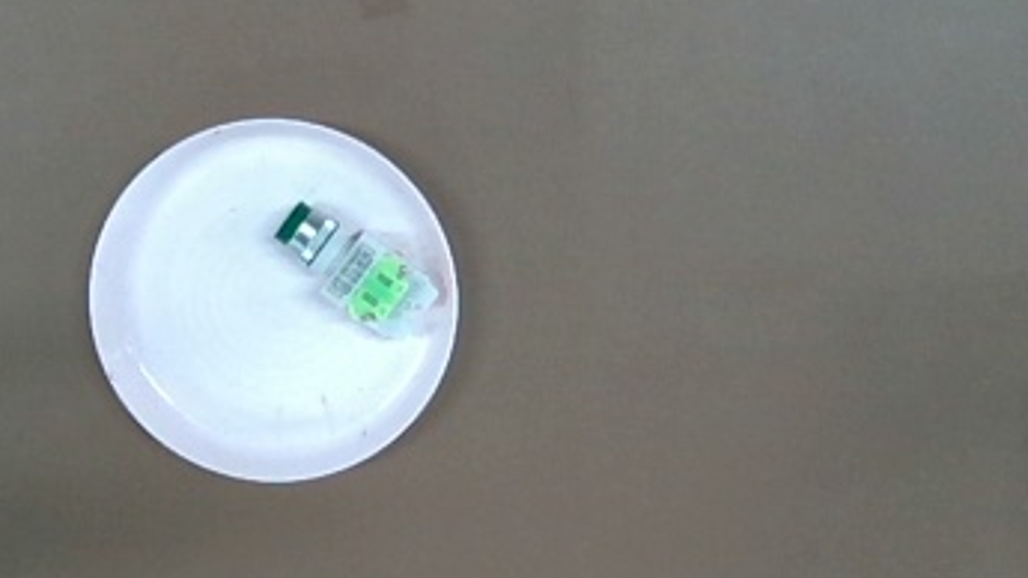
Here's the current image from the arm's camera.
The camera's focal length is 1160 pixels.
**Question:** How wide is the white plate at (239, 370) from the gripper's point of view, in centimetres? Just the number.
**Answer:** 18.5

